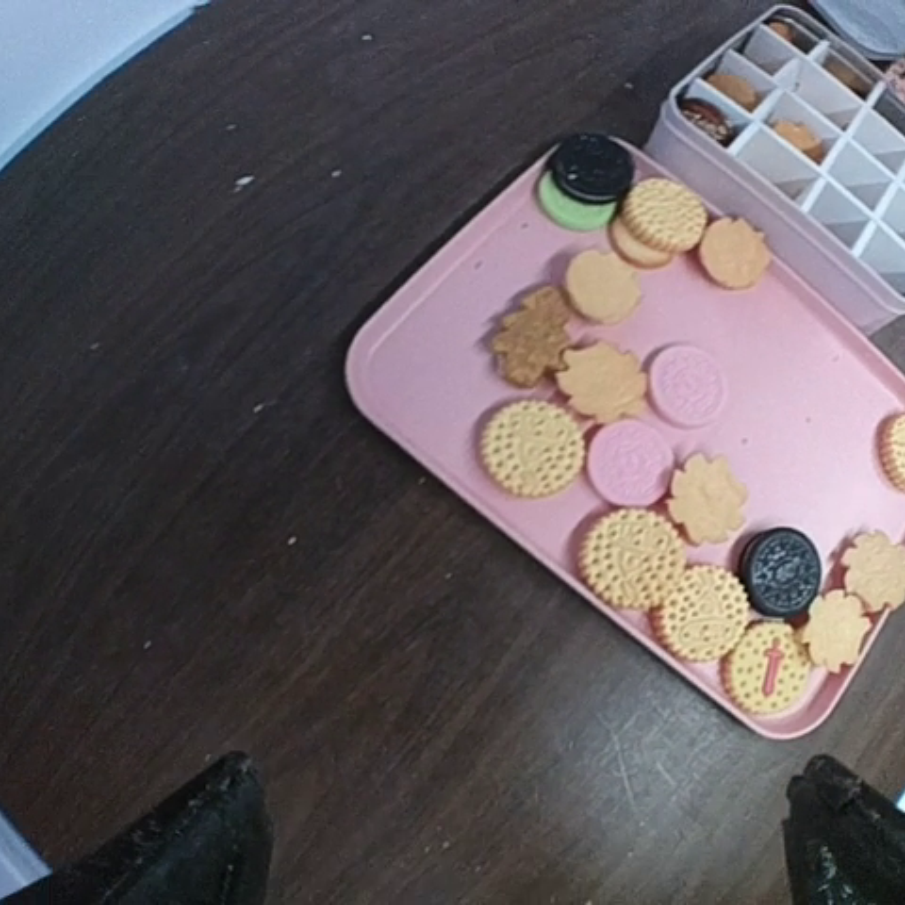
If the end effector should aim straight at the grey divided box @ <864, 217>, what in-plane move is needed, in mm? Tell me briefly.
Answer:
Approximately 189 mm to the right and 92 mm up.
Determine if the end effector, advanced 690 mm along its pointing direction, would still be short of the grey divided box @ <864, 217>. (Y/N)
Answer:
N.
How long is a straight line from the fingertips to the pink tray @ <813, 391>, in mm? Tell me briefly.
Answer:
305 mm away.
